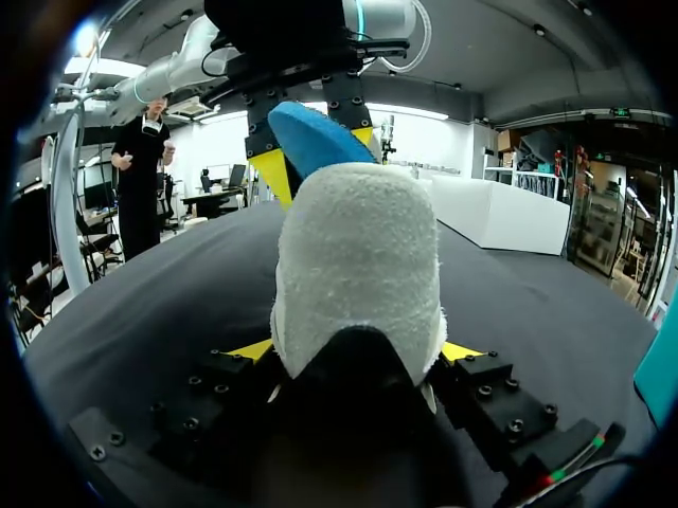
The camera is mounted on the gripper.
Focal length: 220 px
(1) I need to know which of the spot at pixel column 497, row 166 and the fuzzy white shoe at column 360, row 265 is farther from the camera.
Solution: the spot at pixel column 497, row 166
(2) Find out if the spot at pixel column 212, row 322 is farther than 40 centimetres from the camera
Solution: no
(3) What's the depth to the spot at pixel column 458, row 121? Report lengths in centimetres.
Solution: 381.4 centimetres
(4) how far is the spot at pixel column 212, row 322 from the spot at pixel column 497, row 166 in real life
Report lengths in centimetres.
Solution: 536.5 centimetres
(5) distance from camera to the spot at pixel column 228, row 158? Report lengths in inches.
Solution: 166.9 inches
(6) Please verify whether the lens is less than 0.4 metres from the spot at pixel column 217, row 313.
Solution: yes
